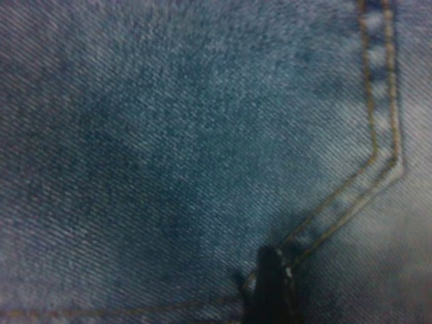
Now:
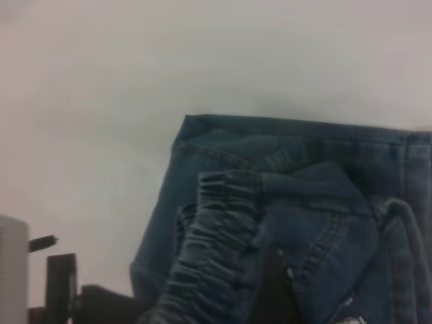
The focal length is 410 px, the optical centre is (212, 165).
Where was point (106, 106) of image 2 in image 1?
out of view
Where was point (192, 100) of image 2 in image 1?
out of view
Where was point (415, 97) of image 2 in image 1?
out of view
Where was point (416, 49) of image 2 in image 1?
out of view
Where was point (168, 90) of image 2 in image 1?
out of view
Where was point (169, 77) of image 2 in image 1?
out of view
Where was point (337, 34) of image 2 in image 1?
out of view
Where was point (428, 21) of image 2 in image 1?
out of view
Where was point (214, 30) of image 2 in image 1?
out of view
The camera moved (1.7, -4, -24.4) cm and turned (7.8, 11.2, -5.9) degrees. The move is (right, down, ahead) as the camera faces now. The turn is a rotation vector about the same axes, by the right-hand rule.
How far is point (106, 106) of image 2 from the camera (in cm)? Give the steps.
Same point in image 1: out of view, so can't triangulate
Estimated depth ≈ 52.7 cm
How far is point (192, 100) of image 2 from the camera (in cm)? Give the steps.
Same point in image 1: out of view, so can't triangulate
Estimated depth ≈ 44.0 cm
